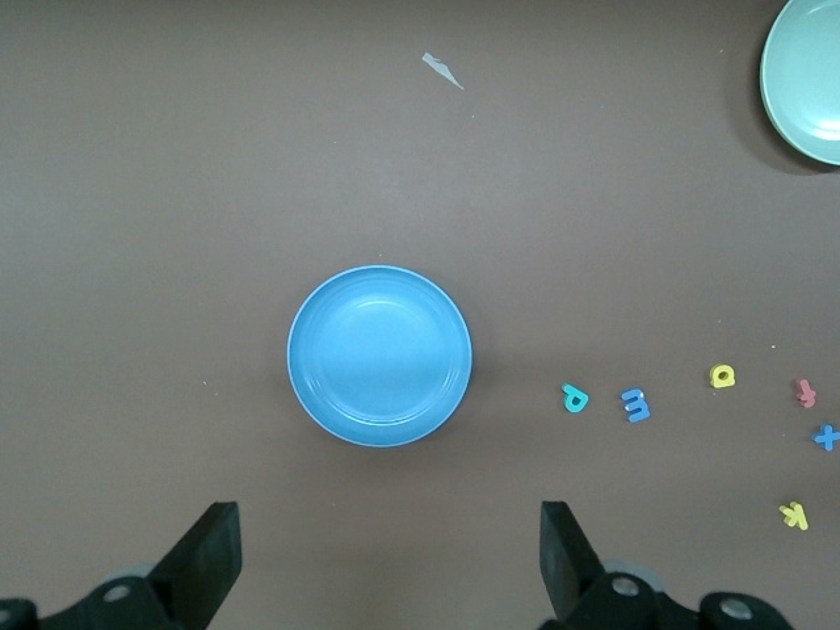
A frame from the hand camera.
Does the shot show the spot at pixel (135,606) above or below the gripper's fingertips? Below
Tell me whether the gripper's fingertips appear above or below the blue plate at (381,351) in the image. Below
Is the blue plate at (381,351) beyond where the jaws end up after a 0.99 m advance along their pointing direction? No
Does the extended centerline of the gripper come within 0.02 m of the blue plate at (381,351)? No
